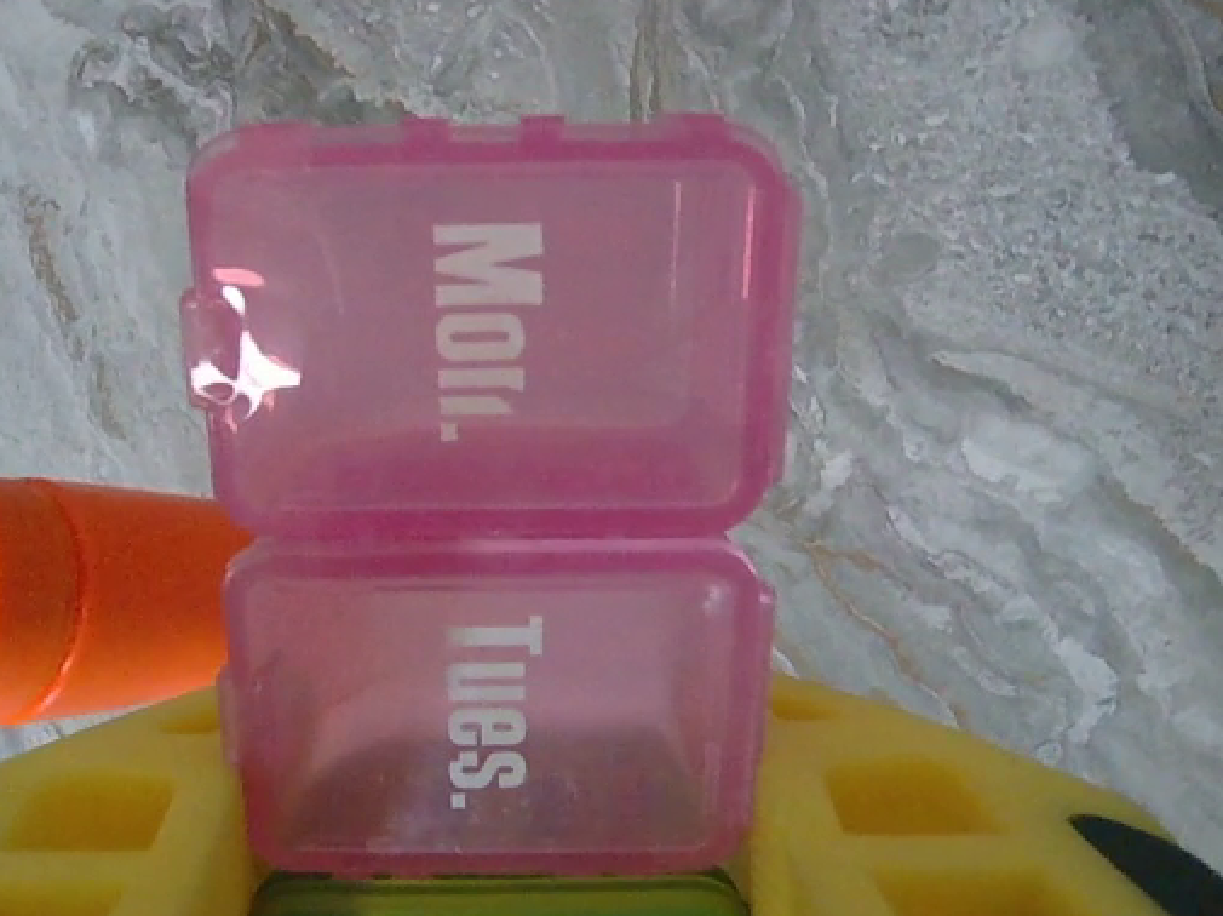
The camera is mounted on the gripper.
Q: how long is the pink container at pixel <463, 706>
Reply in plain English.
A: Physically, the pink container at pixel <463, 706> is about 3.9cm in length.
